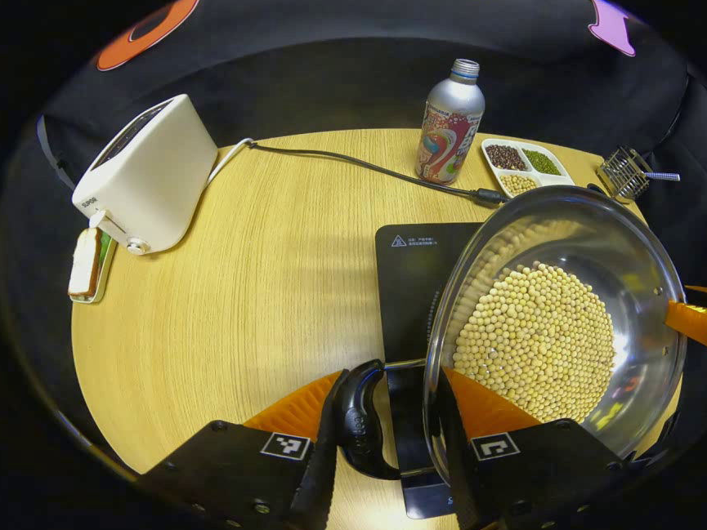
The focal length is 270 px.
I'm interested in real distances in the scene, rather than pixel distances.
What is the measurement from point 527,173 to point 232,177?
1.451 feet

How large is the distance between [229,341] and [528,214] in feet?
0.983

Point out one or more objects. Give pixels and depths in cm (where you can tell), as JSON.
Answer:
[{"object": "white toaster", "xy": [146, 175]}, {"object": "round wooden table", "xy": [270, 277], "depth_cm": 27.6}, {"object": "small dish", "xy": [103, 283]}, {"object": "drink bottle", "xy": [453, 125], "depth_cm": 22.1}, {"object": "steel pot", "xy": [613, 252], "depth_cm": 14.5}, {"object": "black induction cooktop", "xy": [413, 288], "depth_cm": 20.1}]

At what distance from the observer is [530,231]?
0.519ft

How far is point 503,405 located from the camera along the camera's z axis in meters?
0.081

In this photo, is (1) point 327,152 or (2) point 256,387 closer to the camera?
(2) point 256,387

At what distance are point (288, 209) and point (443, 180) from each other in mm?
199

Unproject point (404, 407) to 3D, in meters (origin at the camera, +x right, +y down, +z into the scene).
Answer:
(0.031, 0.113, 0.156)

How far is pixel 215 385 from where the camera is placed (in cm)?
22.2

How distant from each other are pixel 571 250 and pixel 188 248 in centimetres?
43.6

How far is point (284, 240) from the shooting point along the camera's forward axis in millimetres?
295

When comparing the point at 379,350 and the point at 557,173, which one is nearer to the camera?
the point at 379,350

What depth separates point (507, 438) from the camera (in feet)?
0.180

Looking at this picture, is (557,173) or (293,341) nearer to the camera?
(293,341)

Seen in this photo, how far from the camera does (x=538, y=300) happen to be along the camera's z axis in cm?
17.2

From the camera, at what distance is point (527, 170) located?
296 mm

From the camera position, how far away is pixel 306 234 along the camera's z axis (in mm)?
295

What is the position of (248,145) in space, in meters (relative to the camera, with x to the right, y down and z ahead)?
(-0.195, -0.233, 0.392)
